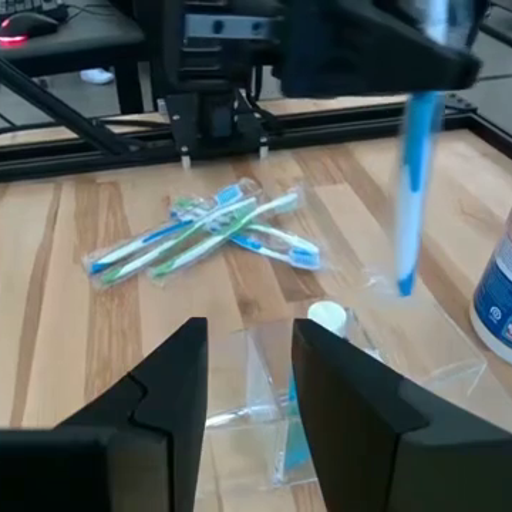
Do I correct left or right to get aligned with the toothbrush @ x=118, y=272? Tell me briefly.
Confirmed: left.
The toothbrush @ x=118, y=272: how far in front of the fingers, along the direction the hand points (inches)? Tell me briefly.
12.7 inches from the fingertips.
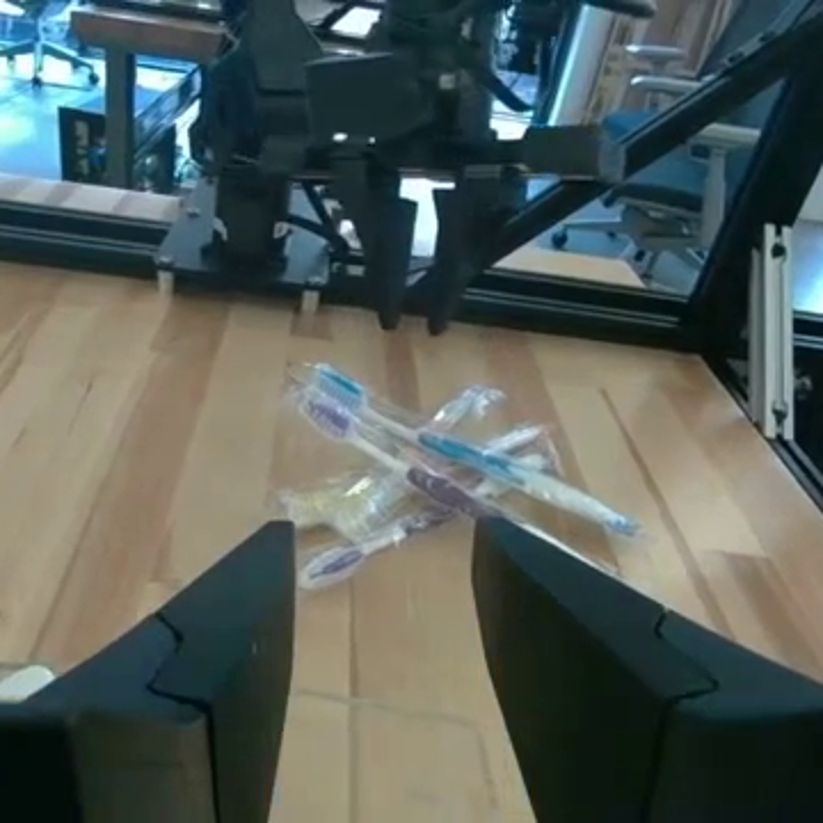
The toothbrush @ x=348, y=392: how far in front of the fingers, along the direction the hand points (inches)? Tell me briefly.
11.1 inches from the fingertips.
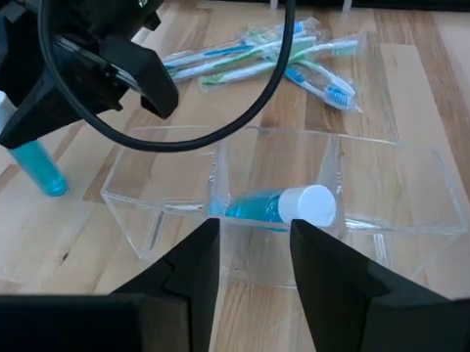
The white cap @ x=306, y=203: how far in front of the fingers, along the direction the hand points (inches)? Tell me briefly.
1.5 inches from the fingertips.
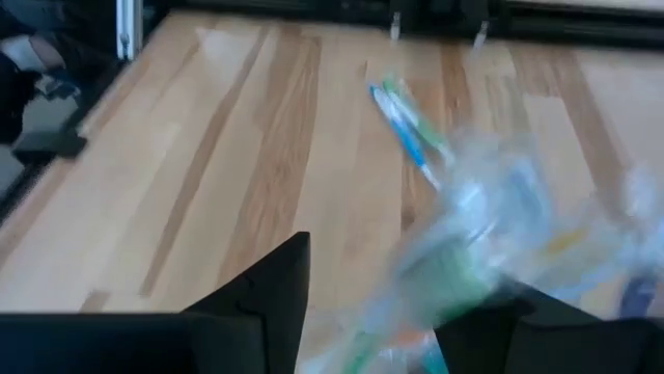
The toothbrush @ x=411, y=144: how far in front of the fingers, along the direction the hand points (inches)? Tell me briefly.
8.8 inches from the fingertips.
